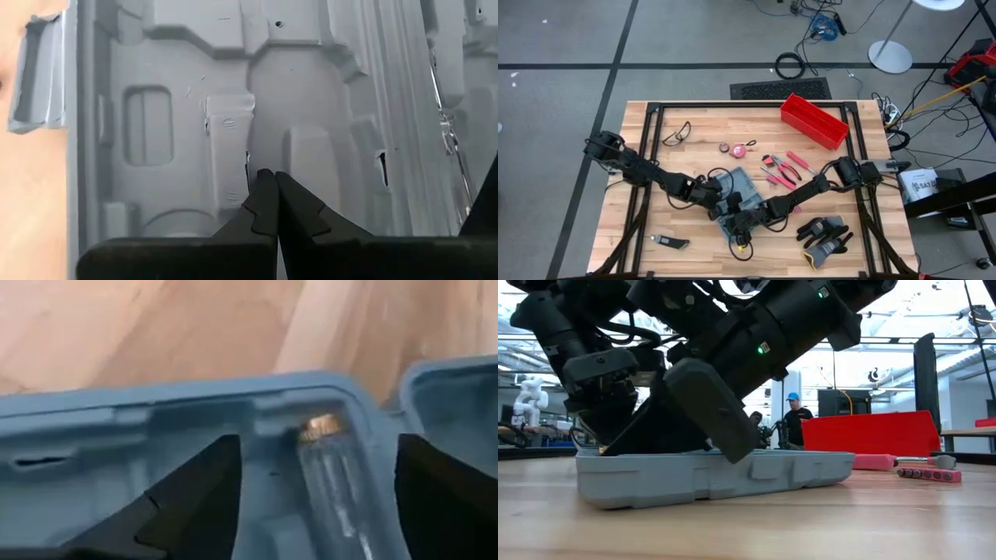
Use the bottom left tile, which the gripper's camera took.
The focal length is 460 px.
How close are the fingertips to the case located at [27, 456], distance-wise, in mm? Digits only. 65
